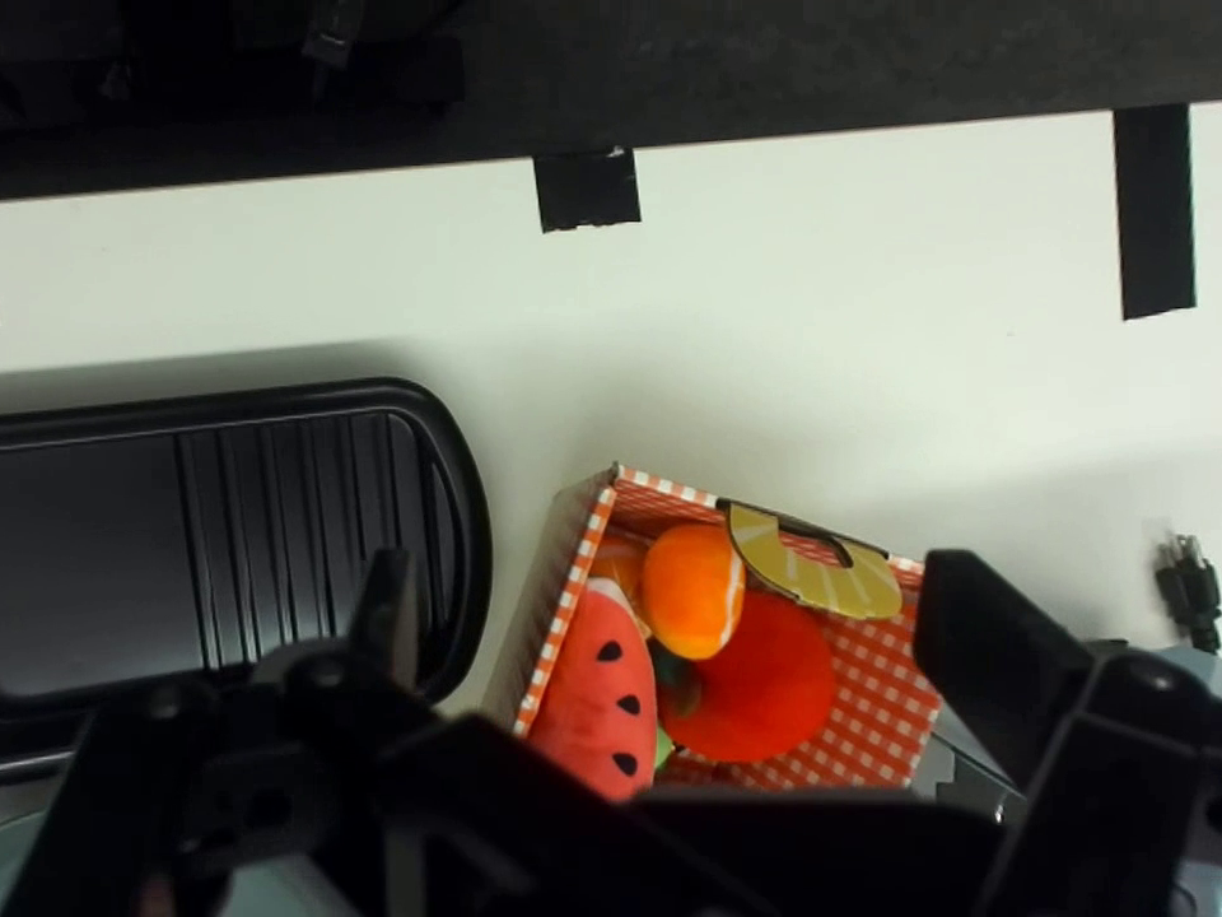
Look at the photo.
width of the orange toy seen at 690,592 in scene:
1.6 in.
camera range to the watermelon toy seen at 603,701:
14.1 in.
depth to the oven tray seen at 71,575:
16.3 in.
